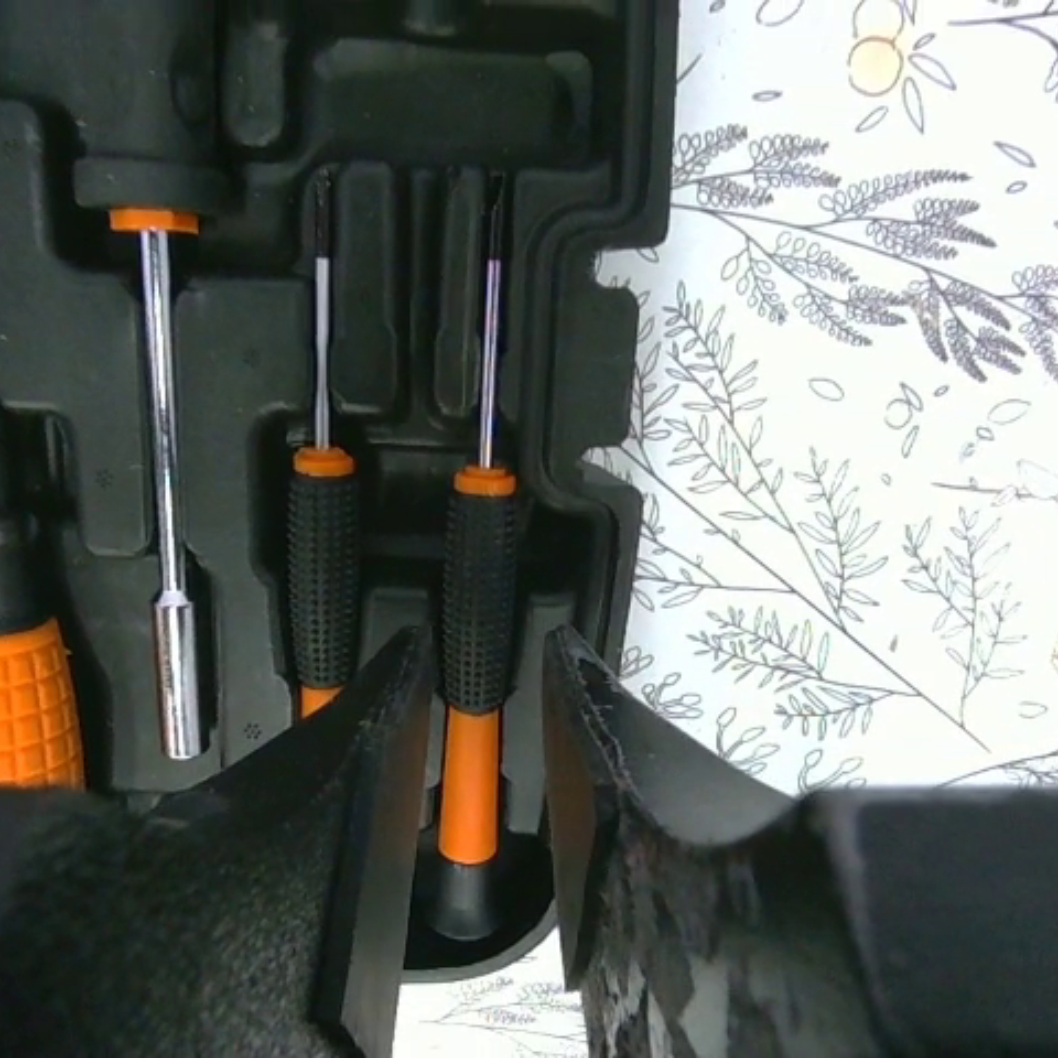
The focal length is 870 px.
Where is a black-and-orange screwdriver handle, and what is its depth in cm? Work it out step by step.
Position in the image: (327, 563)
Endpoints: (289, 581), (358, 581)
Size in the image = 358 − 289 = 69 px
Physical size ≈ 1.3 cm
Distance from the camera = focal length × physical size / size in the image = 870 × 1.3 / 69 = 16.4 cm
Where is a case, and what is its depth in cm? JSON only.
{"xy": [419, 98], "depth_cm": 15.7}
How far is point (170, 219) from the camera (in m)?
0.144
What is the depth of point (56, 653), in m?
0.170
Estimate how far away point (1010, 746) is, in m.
0.201
